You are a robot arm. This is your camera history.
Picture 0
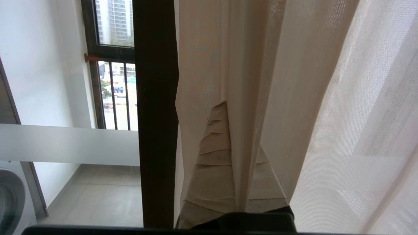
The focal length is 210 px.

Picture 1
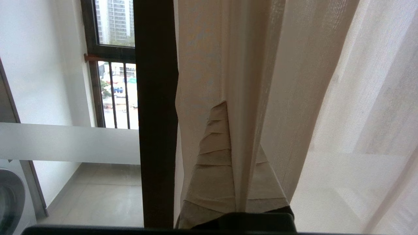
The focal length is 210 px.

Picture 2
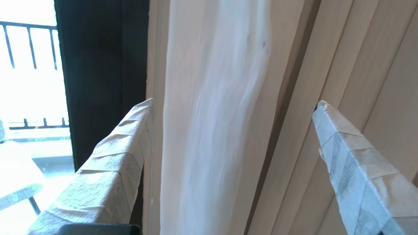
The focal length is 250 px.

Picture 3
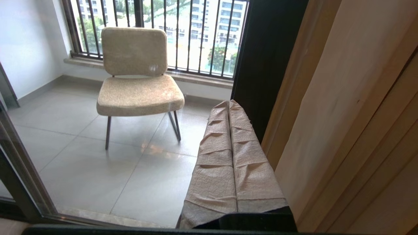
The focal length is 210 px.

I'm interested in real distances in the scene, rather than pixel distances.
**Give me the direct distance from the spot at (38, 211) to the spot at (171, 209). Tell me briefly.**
Close to 681 mm.

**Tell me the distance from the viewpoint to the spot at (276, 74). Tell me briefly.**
It's roughly 552 mm from the lens.

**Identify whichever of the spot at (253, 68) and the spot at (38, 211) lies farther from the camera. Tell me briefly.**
Probably the spot at (38, 211).

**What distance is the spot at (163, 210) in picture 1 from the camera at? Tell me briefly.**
Maybe 370 mm.

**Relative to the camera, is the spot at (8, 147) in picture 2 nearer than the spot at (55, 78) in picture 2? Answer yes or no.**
Yes

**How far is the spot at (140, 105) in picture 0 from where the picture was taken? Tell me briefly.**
Depth: 276 mm.

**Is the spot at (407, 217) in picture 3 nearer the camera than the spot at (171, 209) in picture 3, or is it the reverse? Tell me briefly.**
The spot at (407, 217) in picture 3 is closer.

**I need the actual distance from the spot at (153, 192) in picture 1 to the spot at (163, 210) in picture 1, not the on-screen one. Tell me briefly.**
The distance is about 48 mm.

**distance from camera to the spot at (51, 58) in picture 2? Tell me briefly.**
The spot at (51, 58) in picture 2 sits about 1783 mm away.

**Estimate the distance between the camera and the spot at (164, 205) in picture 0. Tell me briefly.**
Somewhere near 367 mm.

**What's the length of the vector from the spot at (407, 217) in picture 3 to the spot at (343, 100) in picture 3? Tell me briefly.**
That's roughly 183 mm.

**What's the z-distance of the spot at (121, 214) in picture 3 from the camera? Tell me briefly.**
About 1261 mm.

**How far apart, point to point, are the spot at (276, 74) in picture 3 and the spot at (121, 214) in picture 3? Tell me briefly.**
My estimate is 1207 mm.

